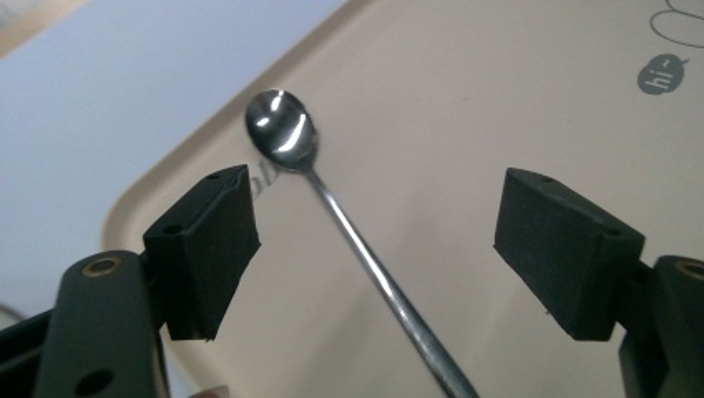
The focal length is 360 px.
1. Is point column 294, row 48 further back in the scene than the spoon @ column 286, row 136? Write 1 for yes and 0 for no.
1
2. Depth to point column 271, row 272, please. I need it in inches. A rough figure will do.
I'd estimate 7 in.
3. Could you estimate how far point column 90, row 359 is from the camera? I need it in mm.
Close to 51 mm.
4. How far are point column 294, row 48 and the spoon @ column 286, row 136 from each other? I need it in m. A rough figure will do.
Approximately 0.07 m.
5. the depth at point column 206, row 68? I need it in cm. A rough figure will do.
Maybe 25 cm.
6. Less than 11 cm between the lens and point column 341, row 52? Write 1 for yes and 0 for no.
0
